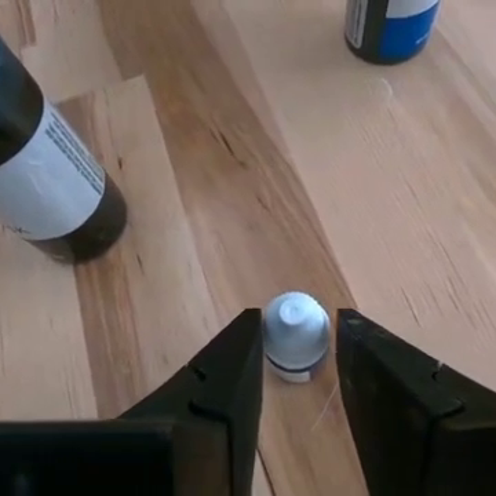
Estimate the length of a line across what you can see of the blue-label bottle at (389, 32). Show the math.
Actual span ≈ 3.3 cm
Edges: (345, 32), (430, 32)
Span in pixels = 430 - 345 = 85 px
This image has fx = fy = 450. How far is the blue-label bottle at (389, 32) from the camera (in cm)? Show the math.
Distance from the camera = focal length × actual span / span in pixels = 450 × 3.3 / 85 = 17.5 cm
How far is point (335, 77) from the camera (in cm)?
18.1
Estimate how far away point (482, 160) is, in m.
0.160
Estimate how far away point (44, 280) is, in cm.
15.8
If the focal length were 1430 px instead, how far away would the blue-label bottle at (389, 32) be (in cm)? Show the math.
Distance from the camera = focal length × actual span / span in pixels = 1430 × 3.3 / 85 = 55.5 cm
